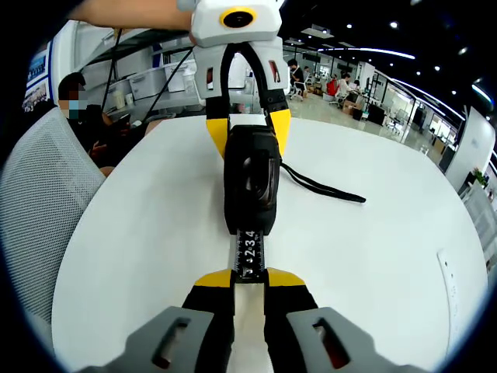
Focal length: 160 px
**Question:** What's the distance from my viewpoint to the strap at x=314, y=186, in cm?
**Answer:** 21.1cm

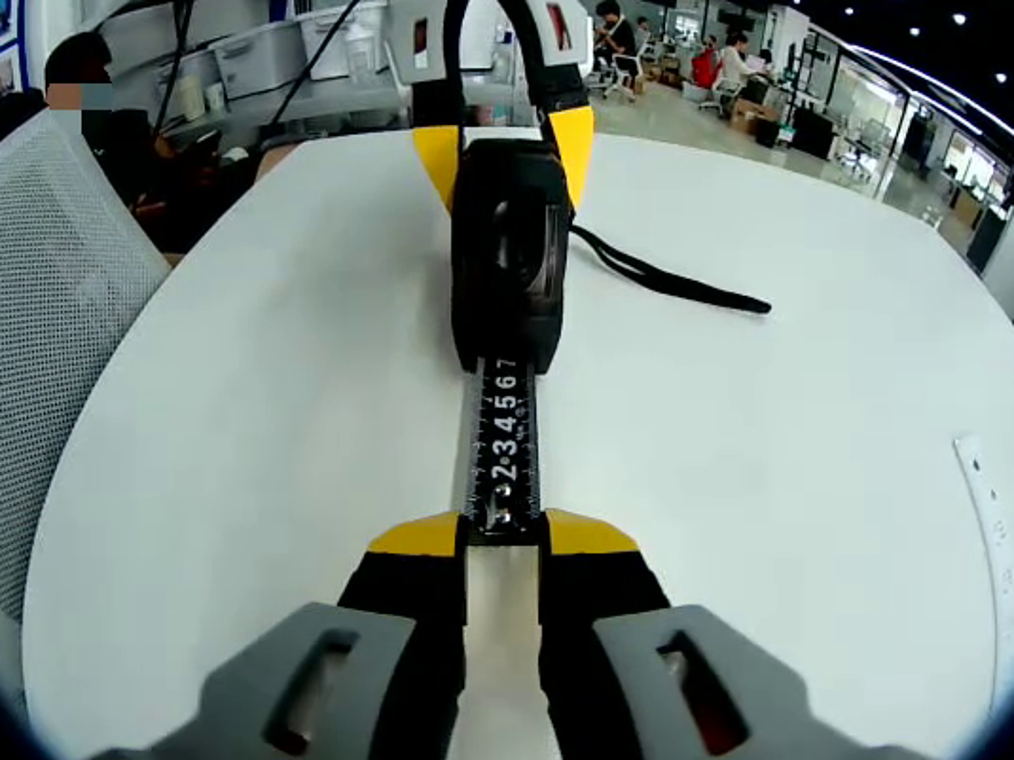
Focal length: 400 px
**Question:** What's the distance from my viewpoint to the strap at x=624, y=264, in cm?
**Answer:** 24.0cm

